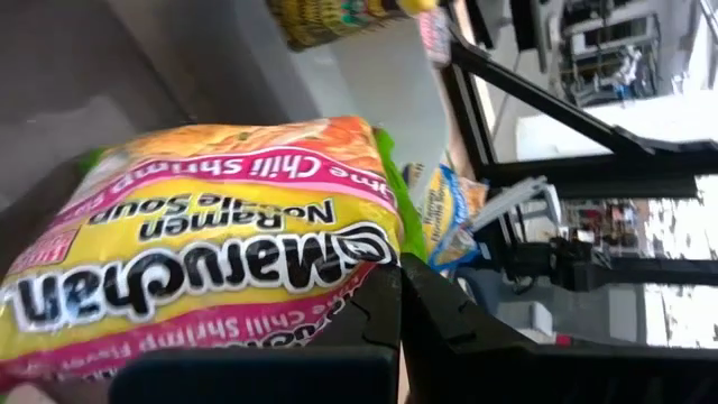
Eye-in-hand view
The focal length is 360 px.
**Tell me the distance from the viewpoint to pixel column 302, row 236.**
~0.097 m.

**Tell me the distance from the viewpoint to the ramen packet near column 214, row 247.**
~0.095 m.

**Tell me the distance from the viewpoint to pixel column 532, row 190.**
~0.557 m.

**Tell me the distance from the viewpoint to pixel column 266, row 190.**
~0.110 m.

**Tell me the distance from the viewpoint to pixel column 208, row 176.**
~0.114 m.

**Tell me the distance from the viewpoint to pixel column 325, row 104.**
~0.295 m.

